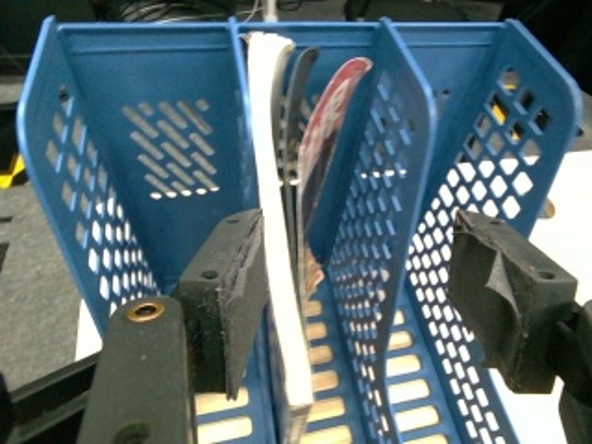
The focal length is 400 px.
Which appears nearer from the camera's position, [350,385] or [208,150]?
[208,150]

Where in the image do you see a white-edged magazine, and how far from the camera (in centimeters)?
[271, 139], 16.8 centimeters

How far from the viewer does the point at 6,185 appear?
1316 millimetres

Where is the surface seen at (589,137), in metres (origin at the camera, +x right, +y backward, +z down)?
(1.237, -1.594, -0.356)

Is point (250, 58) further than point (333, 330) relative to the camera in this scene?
No

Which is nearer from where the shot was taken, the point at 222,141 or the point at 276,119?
the point at 276,119

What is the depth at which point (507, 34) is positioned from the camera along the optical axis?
0.23 meters

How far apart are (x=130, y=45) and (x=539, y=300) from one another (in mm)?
214

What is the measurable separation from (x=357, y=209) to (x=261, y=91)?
13.9cm

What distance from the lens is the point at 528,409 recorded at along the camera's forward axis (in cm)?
36.1

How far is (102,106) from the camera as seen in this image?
231mm

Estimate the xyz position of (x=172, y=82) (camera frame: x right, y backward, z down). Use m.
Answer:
(-0.068, -0.229, -0.078)

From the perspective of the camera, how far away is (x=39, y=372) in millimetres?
997

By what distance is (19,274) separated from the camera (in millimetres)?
1146

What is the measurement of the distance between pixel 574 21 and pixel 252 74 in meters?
1.50

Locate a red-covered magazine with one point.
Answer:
(332, 115)

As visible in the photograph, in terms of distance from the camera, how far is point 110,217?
0.24 metres

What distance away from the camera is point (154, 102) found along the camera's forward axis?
0.24 metres

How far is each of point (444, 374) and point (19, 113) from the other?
0.36 meters
